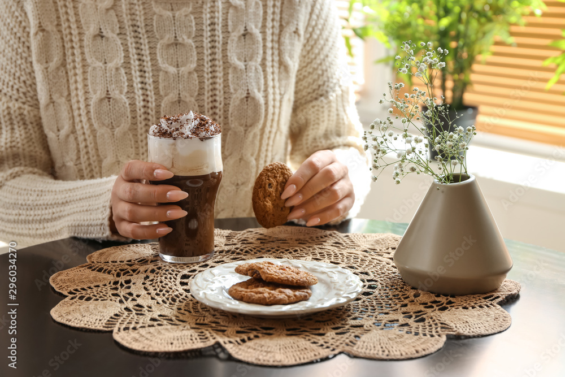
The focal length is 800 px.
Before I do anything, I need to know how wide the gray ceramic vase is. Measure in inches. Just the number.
4.3
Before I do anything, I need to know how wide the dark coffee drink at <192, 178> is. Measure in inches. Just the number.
2.9
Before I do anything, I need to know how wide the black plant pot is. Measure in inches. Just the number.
4.8
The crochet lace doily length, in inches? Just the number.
16.5
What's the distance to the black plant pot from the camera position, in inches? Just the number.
67.8
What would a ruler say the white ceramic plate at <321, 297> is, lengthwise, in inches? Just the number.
6.3
